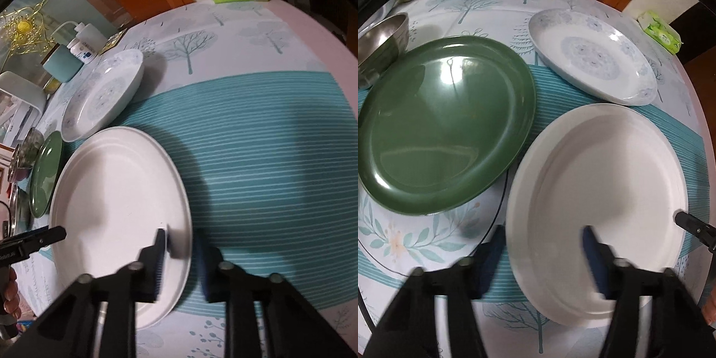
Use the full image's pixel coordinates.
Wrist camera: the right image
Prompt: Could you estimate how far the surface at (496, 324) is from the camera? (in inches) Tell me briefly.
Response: The camera sees the surface at (496, 324) at a depth of 4.2 inches.

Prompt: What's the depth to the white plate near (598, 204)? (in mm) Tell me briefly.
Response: The distance between the lens and the white plate near (598, 204) is 141 millimeters.

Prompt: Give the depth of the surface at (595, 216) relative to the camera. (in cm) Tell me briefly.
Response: The range from the camera to the surface at (595, 216) is 13.9 centimeters.

